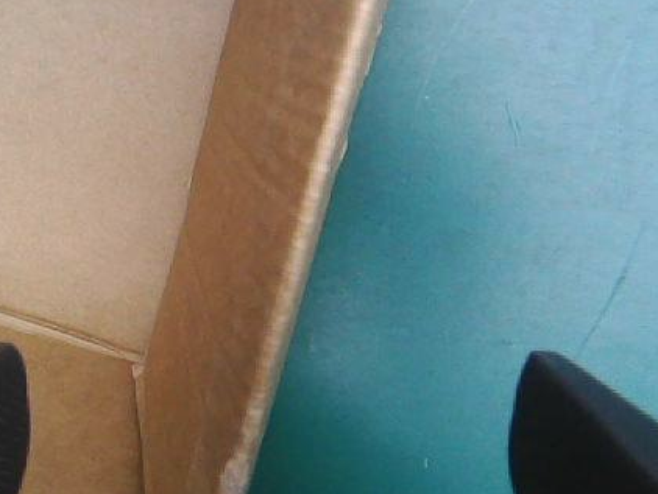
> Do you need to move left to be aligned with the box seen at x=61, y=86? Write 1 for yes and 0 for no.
1
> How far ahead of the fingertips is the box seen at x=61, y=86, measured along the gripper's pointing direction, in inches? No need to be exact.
Approximately 5 in.
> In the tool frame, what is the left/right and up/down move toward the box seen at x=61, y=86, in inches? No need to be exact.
Left 2 in, then up 1 in.
